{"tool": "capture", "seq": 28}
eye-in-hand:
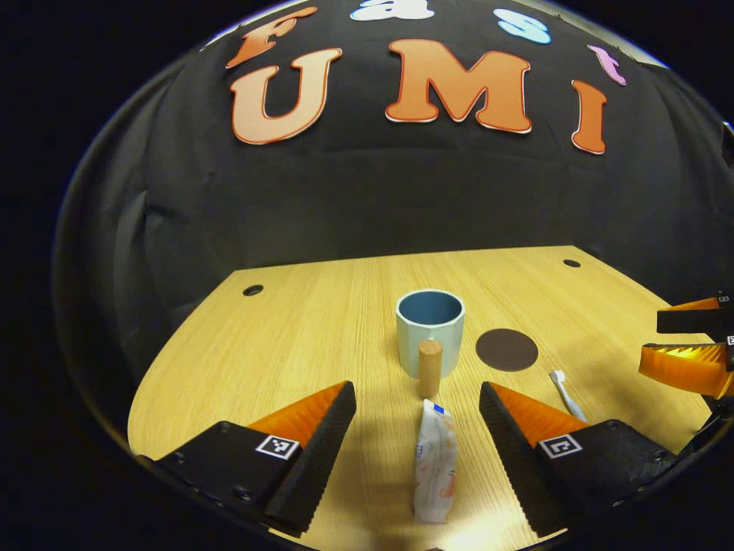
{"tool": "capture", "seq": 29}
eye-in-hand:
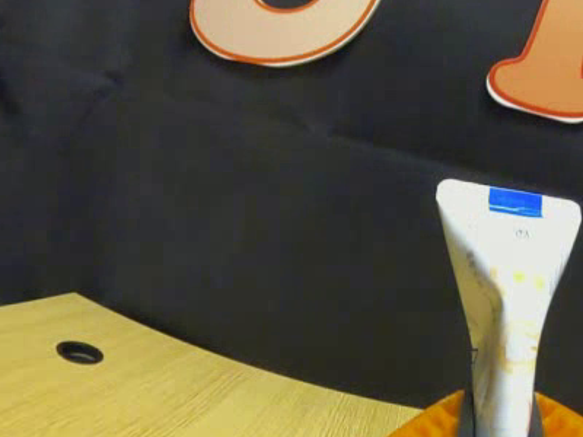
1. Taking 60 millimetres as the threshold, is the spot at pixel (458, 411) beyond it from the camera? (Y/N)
Y
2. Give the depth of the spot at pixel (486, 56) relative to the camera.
472 millimetres
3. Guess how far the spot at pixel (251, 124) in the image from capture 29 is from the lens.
577 millimetres
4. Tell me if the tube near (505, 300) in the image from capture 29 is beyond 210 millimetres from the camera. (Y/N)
N
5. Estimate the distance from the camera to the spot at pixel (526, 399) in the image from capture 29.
102 millimetres
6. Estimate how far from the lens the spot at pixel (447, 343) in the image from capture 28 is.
218 millimetres
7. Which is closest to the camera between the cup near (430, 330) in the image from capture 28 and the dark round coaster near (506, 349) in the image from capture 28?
the cup
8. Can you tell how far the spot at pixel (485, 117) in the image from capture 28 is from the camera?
447 millimetres
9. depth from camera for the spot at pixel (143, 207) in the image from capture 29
641 millimetres
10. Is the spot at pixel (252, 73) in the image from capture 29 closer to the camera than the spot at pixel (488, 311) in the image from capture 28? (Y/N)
N
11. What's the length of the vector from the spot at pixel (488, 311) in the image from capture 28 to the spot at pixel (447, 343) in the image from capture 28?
178 millimetres
